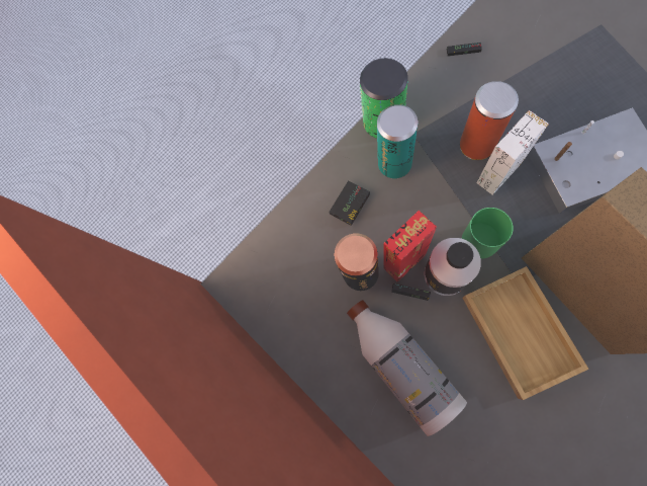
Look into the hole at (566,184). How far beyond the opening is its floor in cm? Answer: 0.4 cm
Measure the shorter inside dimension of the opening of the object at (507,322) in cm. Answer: 8.1 cm
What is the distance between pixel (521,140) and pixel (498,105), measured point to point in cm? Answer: 5.2 cm
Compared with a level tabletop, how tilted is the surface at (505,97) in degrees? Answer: 0 degrees
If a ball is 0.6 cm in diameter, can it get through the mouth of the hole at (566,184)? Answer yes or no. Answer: yes
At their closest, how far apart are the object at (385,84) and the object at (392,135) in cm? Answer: 1.7 cm
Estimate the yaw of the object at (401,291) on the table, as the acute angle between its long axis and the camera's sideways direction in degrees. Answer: 14 degrees
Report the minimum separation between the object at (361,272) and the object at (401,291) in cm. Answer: 2.4 cm
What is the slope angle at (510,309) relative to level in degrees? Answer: 0 degrees
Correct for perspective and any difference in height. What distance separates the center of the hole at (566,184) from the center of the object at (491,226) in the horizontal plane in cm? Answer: 13.9 cm
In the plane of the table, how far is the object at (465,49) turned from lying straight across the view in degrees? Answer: 3 degrees
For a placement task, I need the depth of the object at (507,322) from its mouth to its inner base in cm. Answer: 1.7 cm
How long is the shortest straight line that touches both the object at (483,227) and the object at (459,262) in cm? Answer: 1.3 cm
